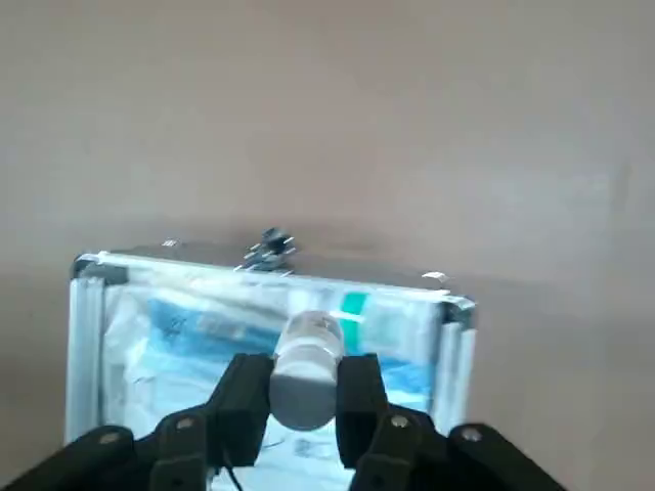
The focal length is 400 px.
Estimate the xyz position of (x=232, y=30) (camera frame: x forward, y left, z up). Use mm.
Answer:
(352, 88, 197)

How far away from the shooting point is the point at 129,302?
273 mm

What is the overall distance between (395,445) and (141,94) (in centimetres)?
38.6

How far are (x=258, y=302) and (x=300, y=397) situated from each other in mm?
136

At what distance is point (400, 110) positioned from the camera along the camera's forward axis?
33.7 cm

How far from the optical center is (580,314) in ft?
1.076

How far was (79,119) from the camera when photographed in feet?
1.236

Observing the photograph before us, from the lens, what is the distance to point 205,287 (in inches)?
10.30

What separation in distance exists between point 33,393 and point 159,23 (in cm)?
38.7

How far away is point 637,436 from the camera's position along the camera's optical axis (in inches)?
12.91

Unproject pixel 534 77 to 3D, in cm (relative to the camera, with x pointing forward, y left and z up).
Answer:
(32.1, -16.7, 14.1)

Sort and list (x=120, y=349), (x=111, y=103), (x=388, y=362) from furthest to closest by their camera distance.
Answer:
1. (x=111, y=103)
2. (x=120, y=349)
3. (x=388, y=362)

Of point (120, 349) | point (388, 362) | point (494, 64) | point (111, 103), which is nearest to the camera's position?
point (388, 362)

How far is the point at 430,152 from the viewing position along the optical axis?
0.336 meters

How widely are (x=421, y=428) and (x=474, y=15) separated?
0.341 m

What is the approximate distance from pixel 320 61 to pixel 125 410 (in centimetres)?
31.8

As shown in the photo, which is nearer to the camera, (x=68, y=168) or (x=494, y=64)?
(x=494, y=64)

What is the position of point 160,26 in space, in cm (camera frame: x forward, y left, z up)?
(36.0, 15.7, 20.6)

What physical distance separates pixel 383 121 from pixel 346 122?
32 millimetres

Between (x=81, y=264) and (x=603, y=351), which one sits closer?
(x=81, y=264)

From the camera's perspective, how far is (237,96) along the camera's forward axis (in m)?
0.355

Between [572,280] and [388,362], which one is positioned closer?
[388,362]

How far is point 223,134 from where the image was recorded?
0.359 metres
